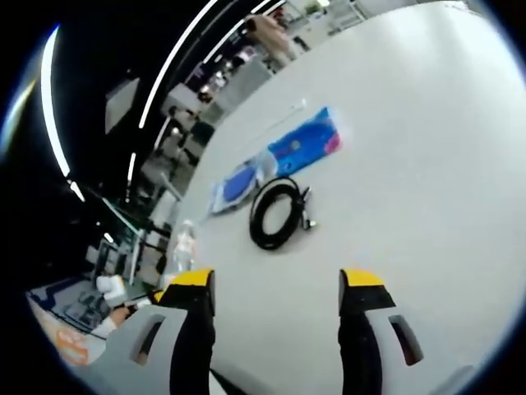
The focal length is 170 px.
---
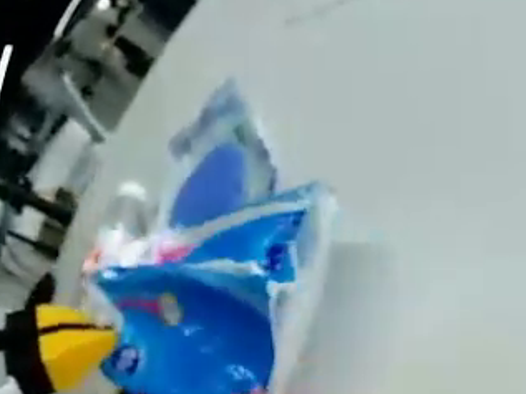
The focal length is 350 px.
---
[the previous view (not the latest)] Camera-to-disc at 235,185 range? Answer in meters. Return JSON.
{"value_m": 0.390}

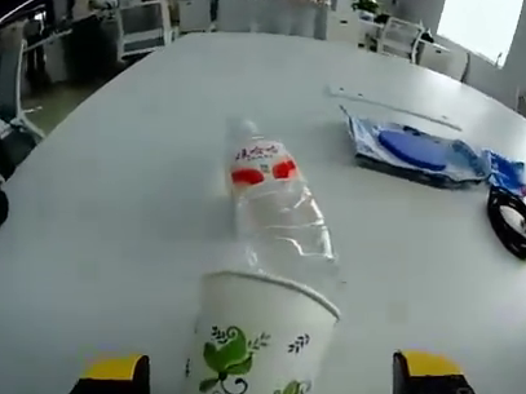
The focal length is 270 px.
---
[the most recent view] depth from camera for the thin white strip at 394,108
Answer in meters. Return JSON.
{"value_m": 0.444}

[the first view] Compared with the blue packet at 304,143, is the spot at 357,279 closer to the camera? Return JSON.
{"value": true}

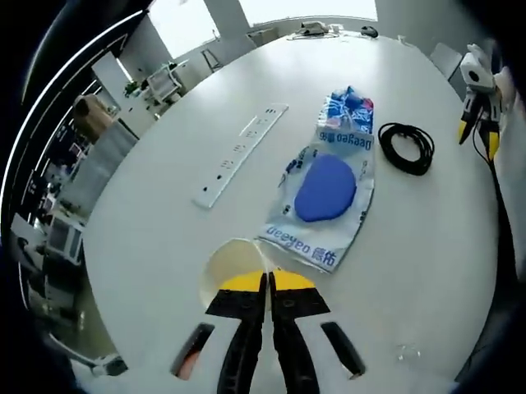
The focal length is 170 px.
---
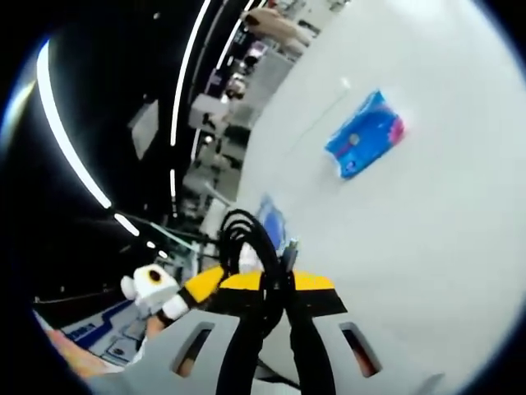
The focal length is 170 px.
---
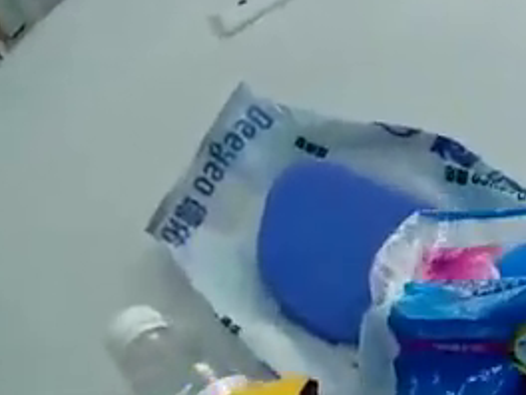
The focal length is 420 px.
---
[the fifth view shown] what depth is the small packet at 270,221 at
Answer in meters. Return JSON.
{"value_m": 0.438}

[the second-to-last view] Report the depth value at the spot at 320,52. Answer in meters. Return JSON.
{"value_m": 0.481}

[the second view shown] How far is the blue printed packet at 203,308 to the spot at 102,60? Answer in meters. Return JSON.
{"value_m": 4.685}

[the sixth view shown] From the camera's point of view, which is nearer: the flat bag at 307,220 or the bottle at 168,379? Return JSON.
{"value": "bottle"}

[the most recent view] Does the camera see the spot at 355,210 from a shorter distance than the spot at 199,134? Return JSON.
{"value": true}

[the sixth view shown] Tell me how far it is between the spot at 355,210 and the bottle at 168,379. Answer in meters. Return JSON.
{"value_m": 0.111}

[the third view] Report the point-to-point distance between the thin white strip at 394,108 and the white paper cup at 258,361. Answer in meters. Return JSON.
{"value_m": 0.487}

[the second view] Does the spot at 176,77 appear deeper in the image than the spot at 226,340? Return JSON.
{"value": true}

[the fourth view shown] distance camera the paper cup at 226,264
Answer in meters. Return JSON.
{"value_m": 0.133}

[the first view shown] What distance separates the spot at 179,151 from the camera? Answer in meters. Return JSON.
{"value_m": 4.255}

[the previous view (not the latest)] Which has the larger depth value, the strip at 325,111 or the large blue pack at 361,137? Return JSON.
{"value": "strip"}

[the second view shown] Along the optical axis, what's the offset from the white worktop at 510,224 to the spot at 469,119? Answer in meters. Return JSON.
{"value_m": 0.038}

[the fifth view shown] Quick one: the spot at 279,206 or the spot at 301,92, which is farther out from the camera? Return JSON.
{"value": "spot at 301,92"}

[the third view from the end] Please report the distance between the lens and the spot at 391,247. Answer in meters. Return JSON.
{"value_m": 0.169}

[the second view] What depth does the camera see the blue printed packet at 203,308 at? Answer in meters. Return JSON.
{"value_m": 0.146}

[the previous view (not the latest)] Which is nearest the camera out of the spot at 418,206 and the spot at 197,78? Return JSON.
{"value": "spot at 418,206"}

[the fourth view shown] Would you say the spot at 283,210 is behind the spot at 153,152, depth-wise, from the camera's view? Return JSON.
{"value": false}

